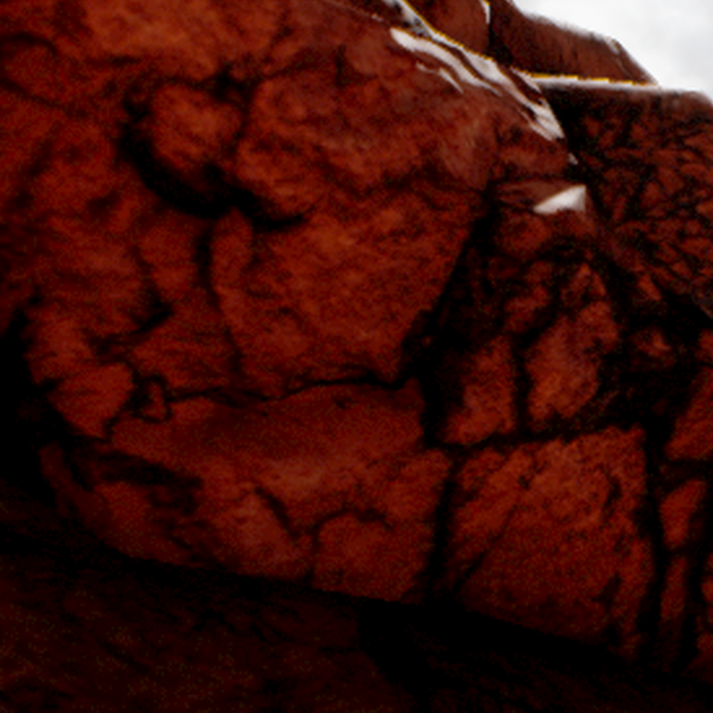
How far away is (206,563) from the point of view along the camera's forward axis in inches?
315

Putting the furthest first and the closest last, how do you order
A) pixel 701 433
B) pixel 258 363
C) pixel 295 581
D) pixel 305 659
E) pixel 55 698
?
1. pixel 701 433
2. pixel 258 363
3. pixel 295 581
4. pixel 305 659
5. pixel 55 698

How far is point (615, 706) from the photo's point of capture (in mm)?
7521

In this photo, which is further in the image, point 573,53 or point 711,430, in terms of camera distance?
point 573,53

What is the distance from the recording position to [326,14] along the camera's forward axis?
334 inches

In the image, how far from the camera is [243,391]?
8634mm

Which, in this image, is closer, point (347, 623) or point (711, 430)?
point (347, 623)

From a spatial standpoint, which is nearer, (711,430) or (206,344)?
(206,344)

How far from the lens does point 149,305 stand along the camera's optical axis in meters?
8.61

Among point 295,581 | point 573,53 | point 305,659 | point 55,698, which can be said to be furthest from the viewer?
point 573,53

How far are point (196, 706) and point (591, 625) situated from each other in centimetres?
546

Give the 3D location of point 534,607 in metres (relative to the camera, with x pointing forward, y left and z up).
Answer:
(9.44, -2.12, -2.95)

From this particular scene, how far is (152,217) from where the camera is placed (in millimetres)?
8504

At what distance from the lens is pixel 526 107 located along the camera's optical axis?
35.2 feet

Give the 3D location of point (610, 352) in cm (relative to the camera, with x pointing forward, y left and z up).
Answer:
(925, -296, 5)

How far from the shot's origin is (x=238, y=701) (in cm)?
630

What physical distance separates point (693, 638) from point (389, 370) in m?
5.73

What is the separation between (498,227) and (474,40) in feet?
49.9

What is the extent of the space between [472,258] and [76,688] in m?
5.54

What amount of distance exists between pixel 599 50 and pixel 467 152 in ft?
69.8

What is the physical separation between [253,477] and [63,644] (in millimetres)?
2302

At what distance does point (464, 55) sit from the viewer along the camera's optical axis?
34.3ft

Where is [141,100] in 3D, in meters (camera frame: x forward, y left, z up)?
(8.12, 1.82, 2.28)
